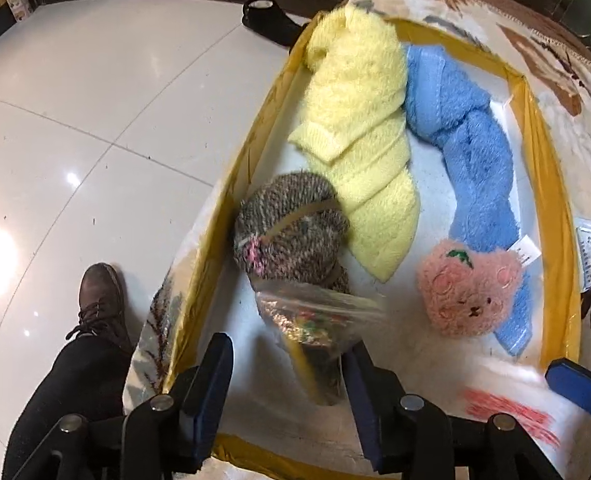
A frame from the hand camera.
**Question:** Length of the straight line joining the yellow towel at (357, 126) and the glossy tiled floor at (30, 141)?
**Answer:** ~102.2 centimeters

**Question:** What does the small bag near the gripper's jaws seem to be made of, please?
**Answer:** It seems to be made of clear plastic.

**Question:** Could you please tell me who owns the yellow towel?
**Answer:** Sorry, the photo can't show that.

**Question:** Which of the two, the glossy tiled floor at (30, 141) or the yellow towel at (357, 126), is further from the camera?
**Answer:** The glossy tiled floor

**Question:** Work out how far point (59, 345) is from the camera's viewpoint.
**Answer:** ~49.7 centimeters

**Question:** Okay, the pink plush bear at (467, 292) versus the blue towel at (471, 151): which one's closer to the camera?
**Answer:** The pink plush bear

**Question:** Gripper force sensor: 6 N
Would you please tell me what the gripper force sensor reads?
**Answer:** It reads 6 N.

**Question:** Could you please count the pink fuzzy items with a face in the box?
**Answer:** Just one.

